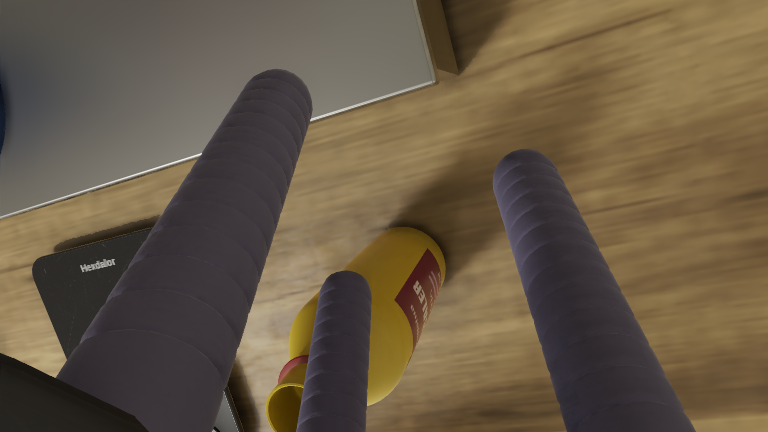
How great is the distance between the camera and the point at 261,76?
110mm

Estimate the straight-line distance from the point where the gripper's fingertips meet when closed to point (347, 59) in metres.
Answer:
0.10

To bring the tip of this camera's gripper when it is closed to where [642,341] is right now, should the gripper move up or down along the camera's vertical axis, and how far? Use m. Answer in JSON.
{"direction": "down", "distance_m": 0.028}

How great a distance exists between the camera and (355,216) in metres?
0.37

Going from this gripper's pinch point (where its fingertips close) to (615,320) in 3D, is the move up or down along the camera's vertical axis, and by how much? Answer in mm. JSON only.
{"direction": "down", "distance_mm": 26}

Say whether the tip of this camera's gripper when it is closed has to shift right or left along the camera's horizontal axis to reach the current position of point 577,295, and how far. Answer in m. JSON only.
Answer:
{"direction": "right", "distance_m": 0.034}

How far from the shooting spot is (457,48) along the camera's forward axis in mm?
324

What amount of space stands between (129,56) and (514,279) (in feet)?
0.91

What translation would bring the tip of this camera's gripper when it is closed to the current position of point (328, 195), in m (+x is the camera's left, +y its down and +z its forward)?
(0.043, -0.007, 0.234)

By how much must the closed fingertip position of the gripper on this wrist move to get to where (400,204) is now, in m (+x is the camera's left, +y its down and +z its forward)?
(-0.012, 0.000, 0.220)

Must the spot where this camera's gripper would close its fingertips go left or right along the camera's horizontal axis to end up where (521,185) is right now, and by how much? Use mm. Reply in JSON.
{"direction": "right", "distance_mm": 33}

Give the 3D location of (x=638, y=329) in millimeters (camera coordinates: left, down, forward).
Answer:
(-42, 19, 79)

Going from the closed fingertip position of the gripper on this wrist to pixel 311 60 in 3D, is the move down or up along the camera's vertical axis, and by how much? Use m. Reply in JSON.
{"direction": "up", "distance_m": 0.061}

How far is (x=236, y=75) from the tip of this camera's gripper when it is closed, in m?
0.13

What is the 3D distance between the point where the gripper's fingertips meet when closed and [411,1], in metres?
0.10

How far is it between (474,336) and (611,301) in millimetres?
298

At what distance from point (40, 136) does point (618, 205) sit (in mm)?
351

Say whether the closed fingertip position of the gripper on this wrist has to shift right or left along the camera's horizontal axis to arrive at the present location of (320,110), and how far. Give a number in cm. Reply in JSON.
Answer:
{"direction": "left", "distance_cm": 2.9}

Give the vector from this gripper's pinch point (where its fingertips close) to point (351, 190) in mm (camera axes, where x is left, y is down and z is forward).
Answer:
(25, -11, 228)

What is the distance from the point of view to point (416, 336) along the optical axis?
26.0cm
